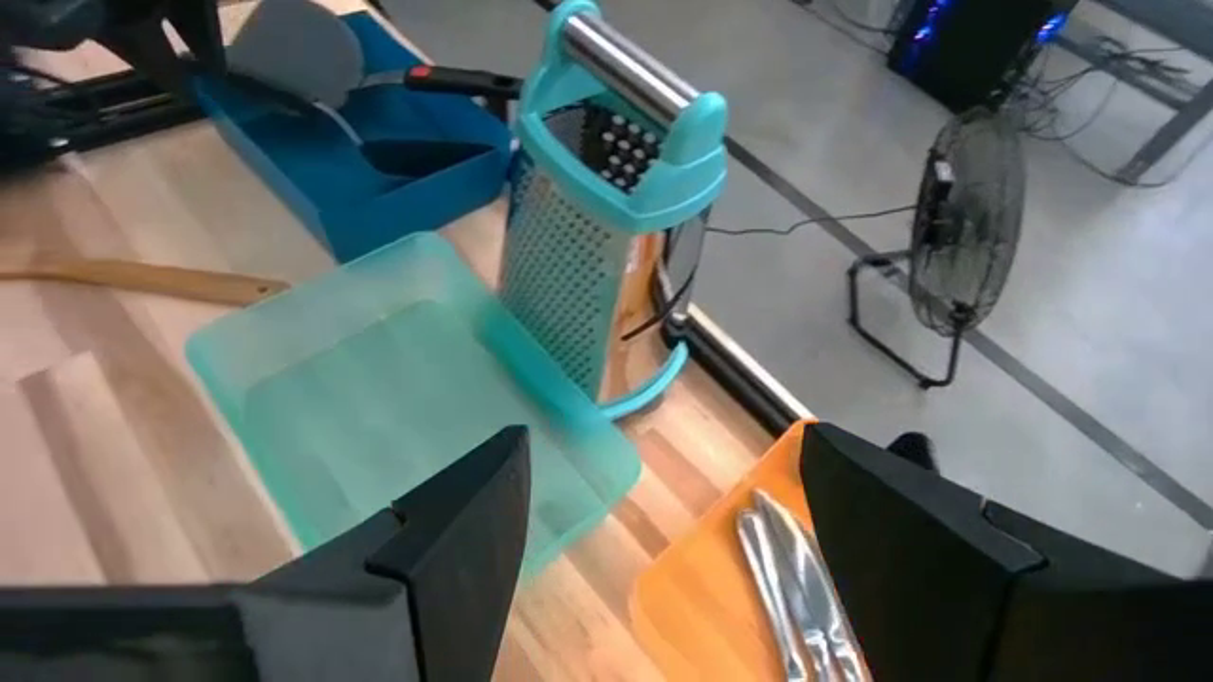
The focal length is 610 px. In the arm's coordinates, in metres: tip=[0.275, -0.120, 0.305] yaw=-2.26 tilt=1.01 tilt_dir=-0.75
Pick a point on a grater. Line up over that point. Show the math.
Grater: pixel (592, 197)
Going straight down, the gripper lands: below the picture
Gap right in the picture ≈ -0.013 m
Gap up in the picture ≈ 0.206 m
Picture right, in the arm's axes = (cos(yaw), sin(yaw)) = (cos(-2.26), sin(-2.26)) = (-0.636, -0.772)
Picture up, in the arm's axes = (-sin(yaw), cos(yaw)) = (0.772, -0.636)
Move = gap right × picture right + gap up × picture up = -0.013 × (-0.636, -0.772) + 0.206 × (0.772, -0.636) = (0.167, -0.121) m
New position = tip + move = (0.275, -0.120) + (0.167, -0.121) = (0.442, -0.241) m
Length of the move = √(0.167² + (-0.121)²) = 0.206 m
Lined up to begin with (within 0.02 m)? 0.206 ≥ 0.02, so no
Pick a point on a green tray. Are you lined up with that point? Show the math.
Green tray: pixel (372, 370)
Going straight down, the gripper lands: below the picture
Gap right in the picture ≈ -0.169 m
Gap up in the picture ≈ 0.213 m
Picture right, in the arm's axes = (cos(yaw), sin(yaw)) = (cos(-2.26), sin(-2.26)) = (-0.636, -0.772)
Picture up, in the arm's axes = (-sin(yaw), cos(yaw)) = (0.772, -0.636)
Move = gap right × picture right + gap up × picture up = -0.169 × (-0.636, -0.772) + 0.213 × (0.772, -0.636) = (0.272, -0.005) m
New position = tip + move = (0.275, -0.120) + (0.272, -0.005) = (0.547, -0.125) m
Length of the move = √(0.272² + (-0.005)²) = 0.272 m
Lined up (within 0.02 m)? 0.272 ≥ 0.02, so no
